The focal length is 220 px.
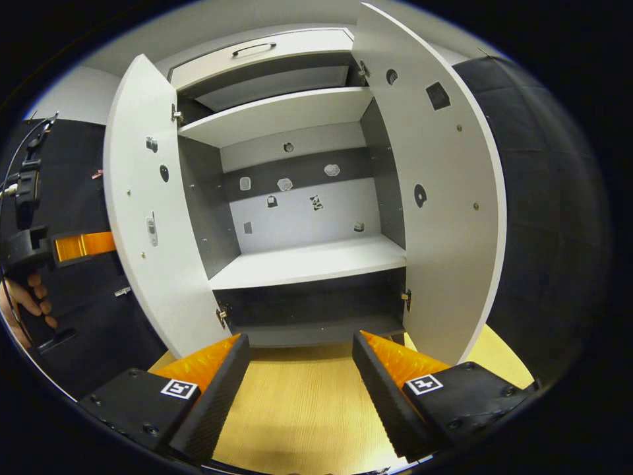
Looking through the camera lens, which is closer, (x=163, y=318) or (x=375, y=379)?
(x=375, y=379)

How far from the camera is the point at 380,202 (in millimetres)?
648

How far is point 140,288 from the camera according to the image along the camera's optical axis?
9.69 inches

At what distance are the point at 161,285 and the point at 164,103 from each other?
1.530ft

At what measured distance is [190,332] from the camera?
0.345m

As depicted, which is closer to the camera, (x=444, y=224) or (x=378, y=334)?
(x=444, y=224)

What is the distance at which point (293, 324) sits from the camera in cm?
57.4

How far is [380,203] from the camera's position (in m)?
0.650

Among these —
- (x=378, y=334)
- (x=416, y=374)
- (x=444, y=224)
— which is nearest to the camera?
(x=416, y=374)

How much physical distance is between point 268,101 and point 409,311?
2.082 feet

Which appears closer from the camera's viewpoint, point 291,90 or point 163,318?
point 163,318

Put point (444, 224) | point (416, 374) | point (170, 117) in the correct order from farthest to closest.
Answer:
point (170, 117)
point (444, 224)
point (416, 374)

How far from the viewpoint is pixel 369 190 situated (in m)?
0.671

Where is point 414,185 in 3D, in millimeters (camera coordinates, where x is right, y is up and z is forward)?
(171, 101, 328)

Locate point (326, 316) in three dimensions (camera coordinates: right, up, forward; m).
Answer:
(0.032, -0.268, 0.589)

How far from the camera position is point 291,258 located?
0.578m

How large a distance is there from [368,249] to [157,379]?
0.548 metres

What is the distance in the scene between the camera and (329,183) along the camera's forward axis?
2.191 feet

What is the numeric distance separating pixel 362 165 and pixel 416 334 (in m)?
0.577

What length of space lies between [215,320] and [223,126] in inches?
22.90

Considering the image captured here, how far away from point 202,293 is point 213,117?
0.478 meters

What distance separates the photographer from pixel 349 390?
40.5 cm

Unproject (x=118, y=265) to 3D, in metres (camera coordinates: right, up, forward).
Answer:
(-0.877, -0.137, 0.620)
